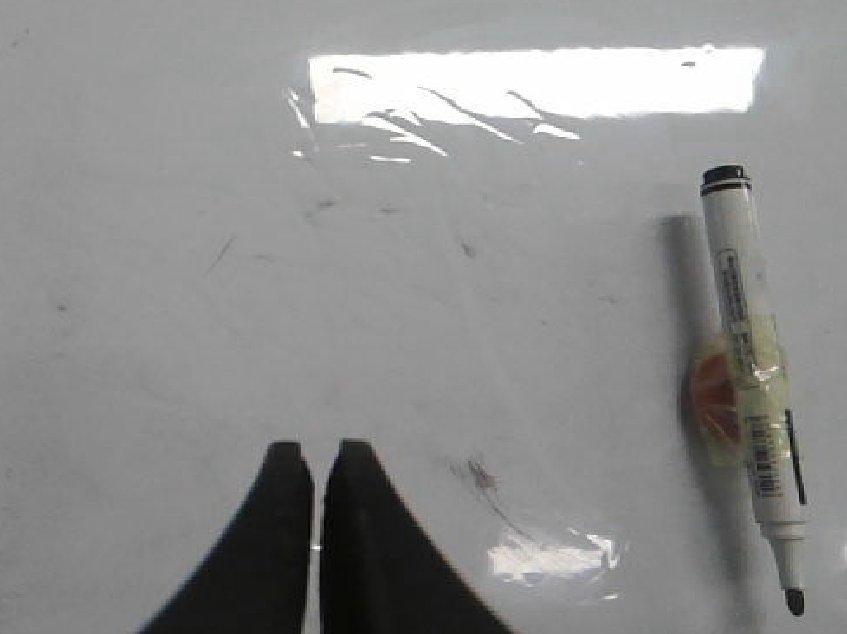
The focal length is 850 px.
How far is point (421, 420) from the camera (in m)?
0.270
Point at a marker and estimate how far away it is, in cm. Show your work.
Location: (757, 364)
Edges: (723, 168), (799, 613)
Apparent size = sqrt((799 - 723)^2 + (613 - 168)^2) = 451 px
True size ≈ 13.9 cm
Depth = focal length * true size / apparent size = 850 * 13.9 / 451 = 26.2 cm
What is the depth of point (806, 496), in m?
0.262
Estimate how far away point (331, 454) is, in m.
0.107
